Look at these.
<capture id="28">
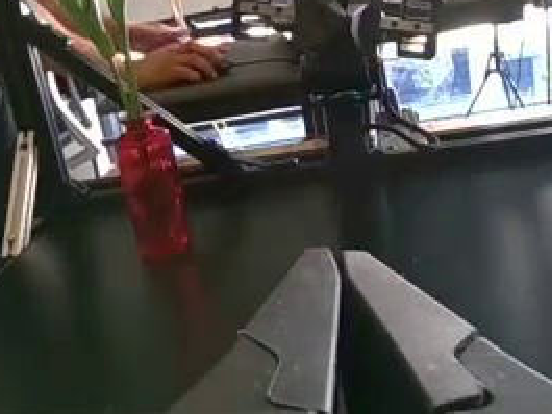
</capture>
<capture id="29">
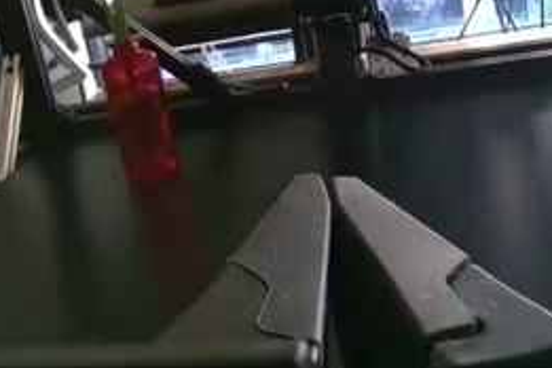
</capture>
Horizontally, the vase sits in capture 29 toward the left.
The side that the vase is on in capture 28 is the left.
